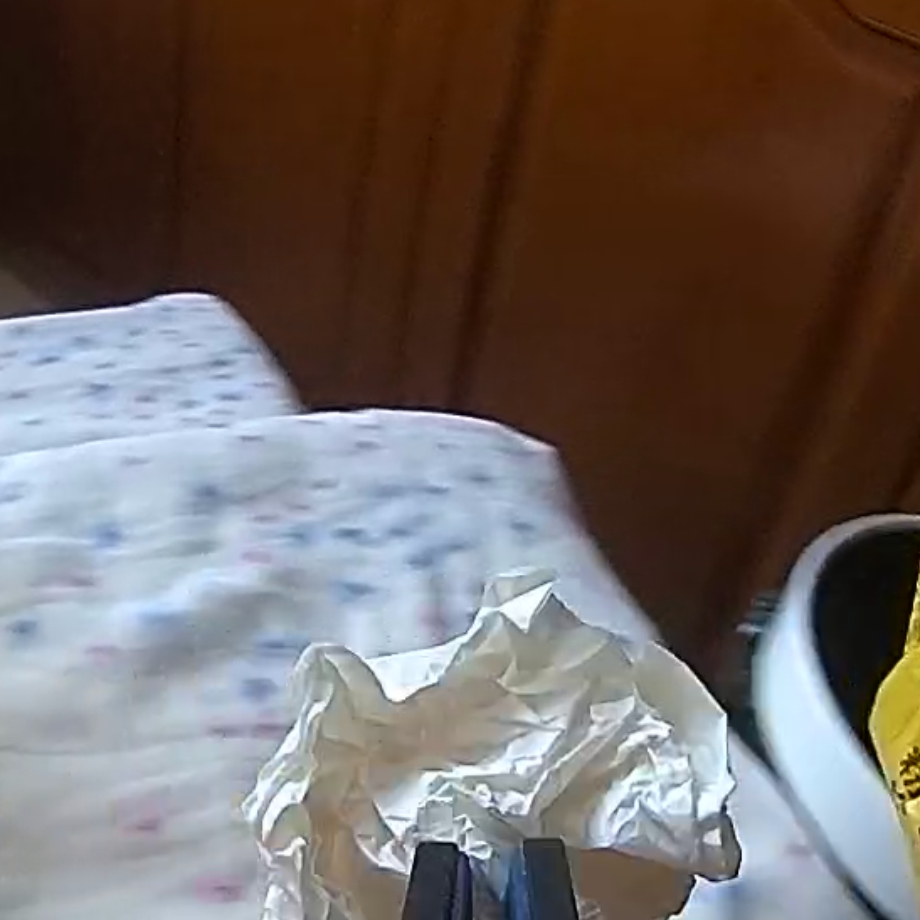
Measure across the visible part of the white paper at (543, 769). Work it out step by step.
Actual size ~ 6.7 cm
Endpoints: (254, 830), (727, 732)
Size in pixels = sqrt((727 - 254)**2 + (830 - 732)**2) = 483 px
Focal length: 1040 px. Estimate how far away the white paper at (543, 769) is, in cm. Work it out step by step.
Depth = focal length * actual size / size in pixels = 1040 * 6.7 / 483 = 14.4 cm
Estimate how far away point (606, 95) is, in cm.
68.0
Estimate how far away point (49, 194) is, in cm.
125.2
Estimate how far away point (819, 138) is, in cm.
59.2
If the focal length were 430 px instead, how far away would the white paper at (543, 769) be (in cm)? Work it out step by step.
Depth = focal length * actual size / size in pixels = 430 * 6.7 / 483 = 6.0 cm
